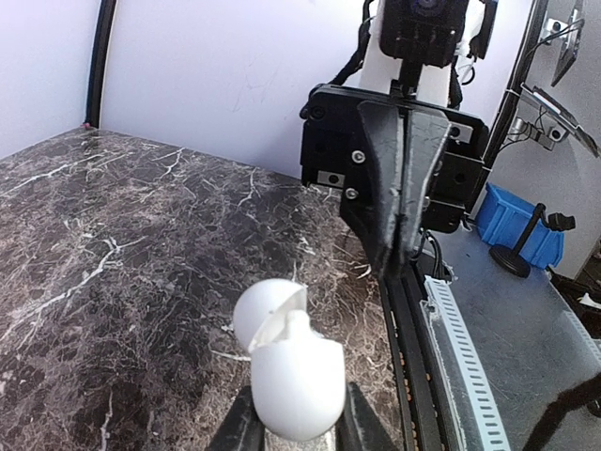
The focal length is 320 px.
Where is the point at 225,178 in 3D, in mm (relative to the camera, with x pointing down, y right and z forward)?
(-90, -126, 595)

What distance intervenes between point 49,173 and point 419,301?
622 mm

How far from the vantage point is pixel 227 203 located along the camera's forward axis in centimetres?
51.3

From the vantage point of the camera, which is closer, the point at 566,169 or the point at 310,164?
the point at 310,164

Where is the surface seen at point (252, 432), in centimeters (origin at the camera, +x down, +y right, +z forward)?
(5.0, -1.0, 6.7)

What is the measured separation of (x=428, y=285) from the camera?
1.475 ft

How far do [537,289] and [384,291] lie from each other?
0.410 metres

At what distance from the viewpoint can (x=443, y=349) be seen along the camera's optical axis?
0.332 metres

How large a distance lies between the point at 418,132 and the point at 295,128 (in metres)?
0.624

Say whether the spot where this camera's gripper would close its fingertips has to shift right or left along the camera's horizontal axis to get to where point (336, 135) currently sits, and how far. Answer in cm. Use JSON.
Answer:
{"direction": "right", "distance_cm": 2.0}

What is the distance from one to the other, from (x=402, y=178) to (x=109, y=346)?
0.260 metres

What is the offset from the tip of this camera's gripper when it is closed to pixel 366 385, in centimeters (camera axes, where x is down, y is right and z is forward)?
(9.5, 6.7, 18.0)

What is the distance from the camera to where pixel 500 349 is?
352 millimetres

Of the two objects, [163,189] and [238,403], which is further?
[163,189]

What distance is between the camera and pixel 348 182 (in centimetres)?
16.5

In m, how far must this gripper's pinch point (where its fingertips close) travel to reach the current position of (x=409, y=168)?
0.091

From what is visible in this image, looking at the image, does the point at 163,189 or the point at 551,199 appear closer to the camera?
the point at 163,189

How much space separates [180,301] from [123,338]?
7.5 cm

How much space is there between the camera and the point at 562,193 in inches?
33.76

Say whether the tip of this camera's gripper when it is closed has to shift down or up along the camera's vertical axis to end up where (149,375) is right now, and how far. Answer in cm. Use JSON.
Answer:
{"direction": "down", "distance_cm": 6.6}

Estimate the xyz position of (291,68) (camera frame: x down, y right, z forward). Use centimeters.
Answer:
(-35.2, -0.3, 65.8)

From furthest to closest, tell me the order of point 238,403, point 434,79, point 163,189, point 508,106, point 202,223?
point 508,106
point 163,189
point 202,223
point 434,79
point 238,403

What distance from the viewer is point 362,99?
0.146m

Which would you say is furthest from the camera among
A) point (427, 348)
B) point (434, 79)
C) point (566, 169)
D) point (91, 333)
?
point (566, 169)

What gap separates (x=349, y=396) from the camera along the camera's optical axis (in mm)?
76

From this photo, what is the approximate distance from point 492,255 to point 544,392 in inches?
14.65

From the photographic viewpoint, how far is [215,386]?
0.772ft
